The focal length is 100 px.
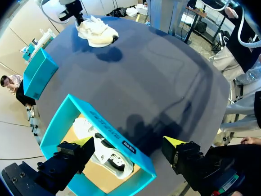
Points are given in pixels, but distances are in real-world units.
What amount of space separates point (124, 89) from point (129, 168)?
0.312m

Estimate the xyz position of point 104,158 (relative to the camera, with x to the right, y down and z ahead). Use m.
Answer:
(-0.080, 0.184, 0.241)

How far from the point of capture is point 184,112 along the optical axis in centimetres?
35.9

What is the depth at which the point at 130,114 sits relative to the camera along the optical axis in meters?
0.379

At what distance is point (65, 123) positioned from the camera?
0.325 meters

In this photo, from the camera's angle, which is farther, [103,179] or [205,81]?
[205,81]

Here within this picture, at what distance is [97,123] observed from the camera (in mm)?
267

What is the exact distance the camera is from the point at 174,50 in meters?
0.453

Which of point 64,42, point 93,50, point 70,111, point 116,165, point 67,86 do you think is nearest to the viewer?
point 116,165

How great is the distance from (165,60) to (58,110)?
524 millimetres

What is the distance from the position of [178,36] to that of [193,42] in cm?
34.0

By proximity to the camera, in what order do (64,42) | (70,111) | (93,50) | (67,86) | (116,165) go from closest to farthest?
(116,165), (70,111), (67,86), (93,50), (64,42)

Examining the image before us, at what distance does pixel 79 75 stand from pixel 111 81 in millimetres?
200

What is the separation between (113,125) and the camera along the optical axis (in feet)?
1.221

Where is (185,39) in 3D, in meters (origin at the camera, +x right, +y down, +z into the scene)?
(0.865, -0.920, 1.088)

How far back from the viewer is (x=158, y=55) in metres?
0.449

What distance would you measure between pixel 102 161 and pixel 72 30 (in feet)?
3.617

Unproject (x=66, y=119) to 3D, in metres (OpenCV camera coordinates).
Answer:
(-0.264, 0.085, 0.321)

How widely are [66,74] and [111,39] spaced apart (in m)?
0.374

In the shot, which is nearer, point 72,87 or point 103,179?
point 103,179

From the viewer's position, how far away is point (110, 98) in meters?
0.405

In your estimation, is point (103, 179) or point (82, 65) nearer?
point (103, 179)

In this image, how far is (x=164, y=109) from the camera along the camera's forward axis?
371mm
